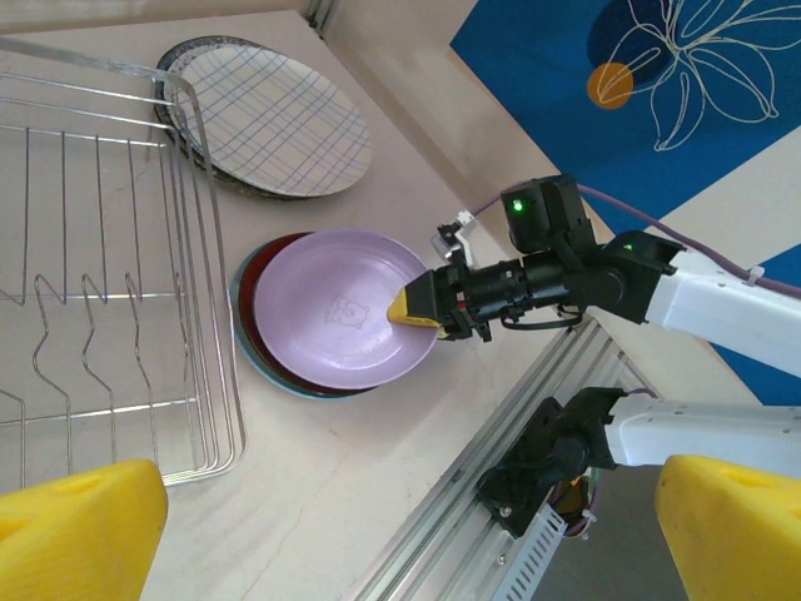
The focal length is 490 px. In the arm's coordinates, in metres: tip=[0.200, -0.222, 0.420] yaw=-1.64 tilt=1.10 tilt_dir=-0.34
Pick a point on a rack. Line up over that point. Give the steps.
Rack: at (118, 369)
Going straight down, the gripper lands at: (171, 589)
Offset right in the image ≈ -0.087 m
Offset up in the image ≈ 0.170 m
Image right, in the arm's axes = (cos(yaw), sin(yaw)) = (cos(-1.64), sin(-1.64)) = (-0.069, -0.998)
Image up, in the arm's axes = (-sin(yaw), cos(yaw)) = (0.998, -0.069)
Move = offset right * image right + offset up * image up = -0.087 * (-0.069, -0.998) + 0.170 * (0.998, -0.069) = (0.176, 0.075) m
Target = tip + move = (0.200, -0.222) + (0.176, 0.075) = (0.376, -0.147) m
Distance to move = sqrt(0.176^2 + 0.075^2) = 0.191 m
Lined up before moving (within 0.02 m)? 0.191 >= 0.02, so no
